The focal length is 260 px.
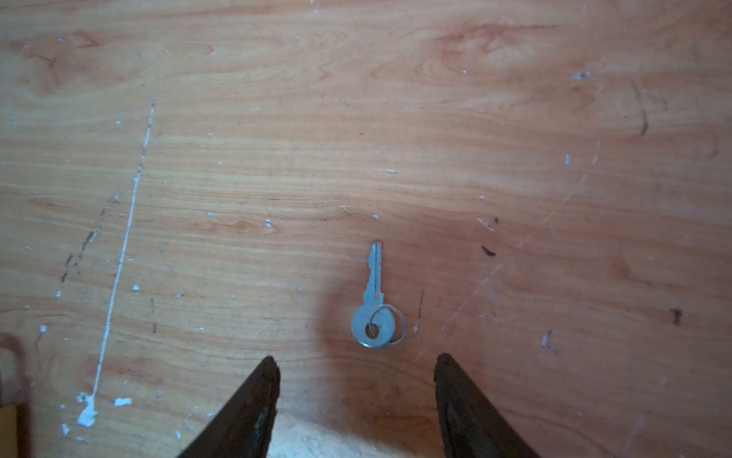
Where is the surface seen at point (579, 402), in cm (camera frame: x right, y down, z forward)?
(8.5, 6.5, 9.7)

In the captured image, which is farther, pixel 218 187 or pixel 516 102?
pixel 218 187

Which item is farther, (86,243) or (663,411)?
(86,243)

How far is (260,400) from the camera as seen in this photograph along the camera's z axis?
77 millimetres

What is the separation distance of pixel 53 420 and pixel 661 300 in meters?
0.29

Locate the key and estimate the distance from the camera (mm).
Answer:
(374, 308), 118 mm

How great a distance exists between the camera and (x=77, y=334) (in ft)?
0.47

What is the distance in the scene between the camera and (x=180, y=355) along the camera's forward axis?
13.0 cm

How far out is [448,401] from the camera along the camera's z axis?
0.269 ft

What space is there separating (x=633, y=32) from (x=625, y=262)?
109 mm

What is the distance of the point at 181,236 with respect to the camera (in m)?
0.15

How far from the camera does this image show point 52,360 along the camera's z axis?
14.4 cm

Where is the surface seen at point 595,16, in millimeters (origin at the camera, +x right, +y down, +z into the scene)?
(123, -98, 132)

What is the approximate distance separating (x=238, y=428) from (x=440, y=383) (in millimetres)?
64

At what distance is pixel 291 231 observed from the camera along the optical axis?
13.5 centimetres

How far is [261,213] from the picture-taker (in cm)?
14.1

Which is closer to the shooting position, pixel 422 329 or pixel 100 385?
pixel 422 329

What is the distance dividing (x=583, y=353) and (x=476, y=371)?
41 mm
